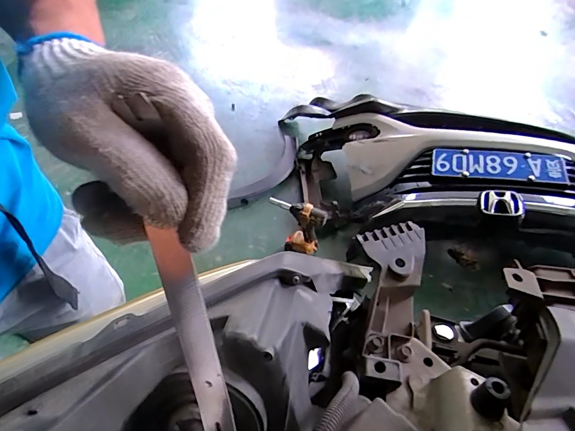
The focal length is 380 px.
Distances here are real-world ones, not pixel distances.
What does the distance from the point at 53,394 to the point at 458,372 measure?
29.3 cm

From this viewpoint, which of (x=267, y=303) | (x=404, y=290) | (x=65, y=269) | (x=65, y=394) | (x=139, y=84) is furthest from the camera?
(x=65, y=269)

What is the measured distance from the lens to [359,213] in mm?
1532

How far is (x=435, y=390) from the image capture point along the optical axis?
33.1cm

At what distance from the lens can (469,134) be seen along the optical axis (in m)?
1.481

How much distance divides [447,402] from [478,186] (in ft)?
4.016

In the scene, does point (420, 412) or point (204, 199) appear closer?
point (204, 199)

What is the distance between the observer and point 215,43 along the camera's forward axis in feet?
8.031

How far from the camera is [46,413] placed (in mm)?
209

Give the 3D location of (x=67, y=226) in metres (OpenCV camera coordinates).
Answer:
(-0.291, 0.015, 0.513)

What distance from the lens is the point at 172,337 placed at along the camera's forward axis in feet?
0.858

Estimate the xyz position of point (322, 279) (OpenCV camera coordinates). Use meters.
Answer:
(0.033, 0.060, 0.351)

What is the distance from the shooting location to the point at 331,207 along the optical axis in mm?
1562

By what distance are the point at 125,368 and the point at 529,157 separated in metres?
1.456

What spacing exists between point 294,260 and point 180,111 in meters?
0.189

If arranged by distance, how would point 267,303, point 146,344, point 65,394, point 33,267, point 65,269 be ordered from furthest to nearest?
point 65,269 → point 33,267 → point 267,303 → point 146,344 → point 65,394

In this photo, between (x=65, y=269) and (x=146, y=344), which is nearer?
(x=146, y=344)

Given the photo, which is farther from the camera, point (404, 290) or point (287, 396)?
point (404, 290)

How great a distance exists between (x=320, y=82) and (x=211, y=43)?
0.733 m

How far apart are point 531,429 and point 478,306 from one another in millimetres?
1258

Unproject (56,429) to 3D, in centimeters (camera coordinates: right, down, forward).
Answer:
(-12.2, 11.3, 20.2)

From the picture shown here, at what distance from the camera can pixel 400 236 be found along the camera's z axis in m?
0.399

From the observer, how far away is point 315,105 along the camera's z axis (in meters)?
1.928
